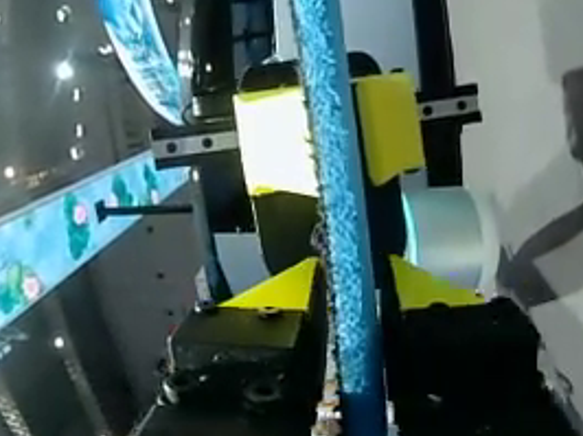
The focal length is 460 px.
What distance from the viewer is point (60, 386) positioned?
5896 millimetres

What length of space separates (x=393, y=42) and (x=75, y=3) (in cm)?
528.4

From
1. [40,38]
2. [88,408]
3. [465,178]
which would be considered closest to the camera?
[465,178]

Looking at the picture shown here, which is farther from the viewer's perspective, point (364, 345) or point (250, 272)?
point (250, 272)

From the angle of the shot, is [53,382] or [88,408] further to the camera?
[88,408]

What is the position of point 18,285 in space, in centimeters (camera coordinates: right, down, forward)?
(-353.5, 110.6, 531.5)

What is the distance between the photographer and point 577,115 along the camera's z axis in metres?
0.427

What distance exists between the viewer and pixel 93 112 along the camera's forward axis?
20.755 feet

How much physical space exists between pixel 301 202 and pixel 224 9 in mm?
2677

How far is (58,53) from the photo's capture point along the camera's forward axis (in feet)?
18.403

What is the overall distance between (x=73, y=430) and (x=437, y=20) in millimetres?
7137

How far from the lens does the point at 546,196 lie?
542mm

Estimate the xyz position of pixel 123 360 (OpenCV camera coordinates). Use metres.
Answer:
(-2.708, 2.428, 7.002)

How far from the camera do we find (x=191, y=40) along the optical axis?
2541mm

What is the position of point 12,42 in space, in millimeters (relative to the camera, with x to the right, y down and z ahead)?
(-3685, -1942, 4906)

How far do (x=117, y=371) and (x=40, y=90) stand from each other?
4.442 meters

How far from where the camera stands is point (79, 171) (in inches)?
248.83

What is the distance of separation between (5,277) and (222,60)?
4.423 metres

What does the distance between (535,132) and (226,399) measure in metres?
0.586

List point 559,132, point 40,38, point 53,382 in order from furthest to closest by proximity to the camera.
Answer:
point 53,382 → point 40,38 → point 559,132

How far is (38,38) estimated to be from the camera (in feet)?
17.303

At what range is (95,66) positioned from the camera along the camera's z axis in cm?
617.8

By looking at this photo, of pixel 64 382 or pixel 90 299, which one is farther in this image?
pixel 90 299
